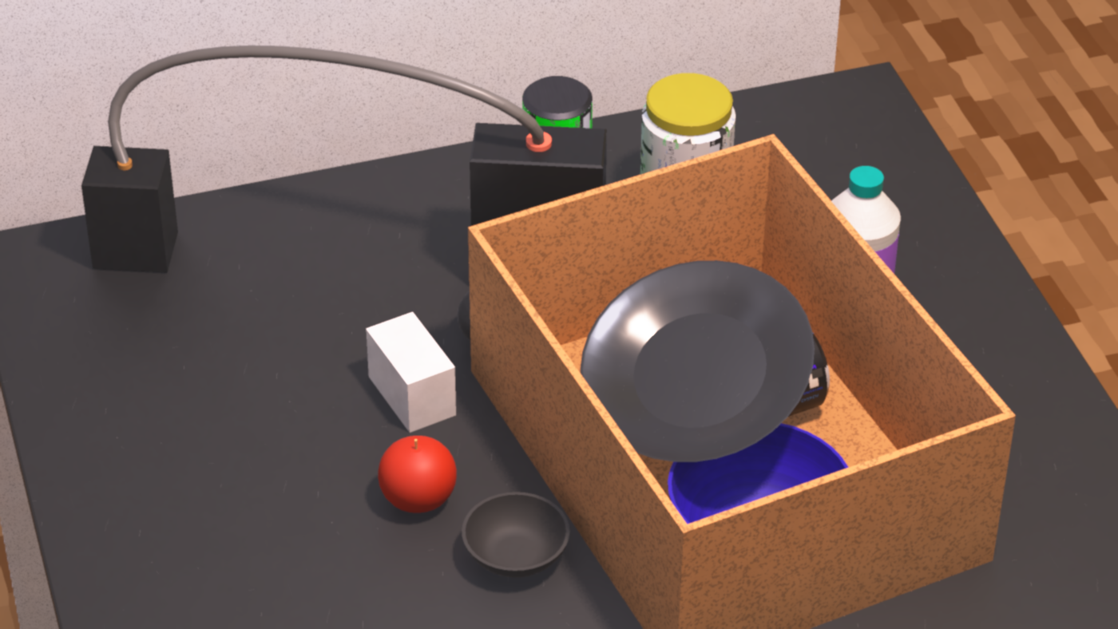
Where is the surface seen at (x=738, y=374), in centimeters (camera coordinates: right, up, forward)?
(15.3, -5.1, 242.6)

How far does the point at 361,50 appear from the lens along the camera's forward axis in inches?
114.09

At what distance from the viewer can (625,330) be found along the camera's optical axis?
2.466m

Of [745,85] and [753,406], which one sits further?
[745,85]

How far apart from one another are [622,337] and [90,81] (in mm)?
678

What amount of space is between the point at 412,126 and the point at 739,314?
0.641m

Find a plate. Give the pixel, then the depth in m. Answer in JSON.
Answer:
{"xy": [699, 359], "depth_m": 2.442}

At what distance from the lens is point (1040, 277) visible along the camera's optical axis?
12.554ft

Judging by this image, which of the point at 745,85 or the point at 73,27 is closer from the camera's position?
the point at 73,27

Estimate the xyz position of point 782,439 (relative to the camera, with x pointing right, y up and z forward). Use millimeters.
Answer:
(191, -107, 2431)

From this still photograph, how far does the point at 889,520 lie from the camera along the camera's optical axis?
229.4 cm

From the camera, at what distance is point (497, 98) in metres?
2.507

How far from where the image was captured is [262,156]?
9.672 ft

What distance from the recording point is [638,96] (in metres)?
3.050

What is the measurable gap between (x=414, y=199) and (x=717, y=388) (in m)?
0.457

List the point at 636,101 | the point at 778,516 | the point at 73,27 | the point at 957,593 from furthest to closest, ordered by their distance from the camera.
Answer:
the point at 636,101 → the point at 73,27 → the point at 957,593 → the point at 778,516

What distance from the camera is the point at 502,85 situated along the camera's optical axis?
298.3 cm

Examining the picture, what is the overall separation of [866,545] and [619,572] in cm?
20.6

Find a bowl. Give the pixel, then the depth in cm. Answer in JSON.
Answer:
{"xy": [515, 534], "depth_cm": 241.0}
